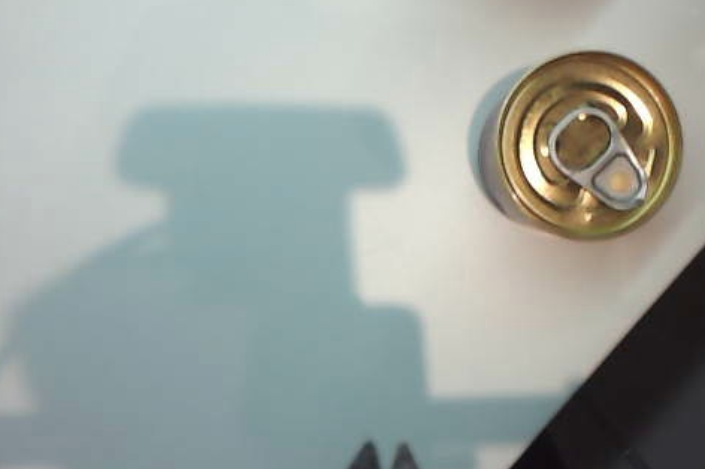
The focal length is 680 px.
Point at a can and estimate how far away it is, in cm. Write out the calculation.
Location: (581, 145)
Edges: (494, 113), (676, 174)
Apparent span = sqrt((676 - 494)^2 + (174 - 113)^2) = 192 px
Real span ≈ 5.5 cm
Depth = focal length * real span / apparent span = 680 * 5.5 / 192 = 19.5 cm
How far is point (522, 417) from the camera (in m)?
0.225
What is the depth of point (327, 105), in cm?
21.9
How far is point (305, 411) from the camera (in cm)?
21.6
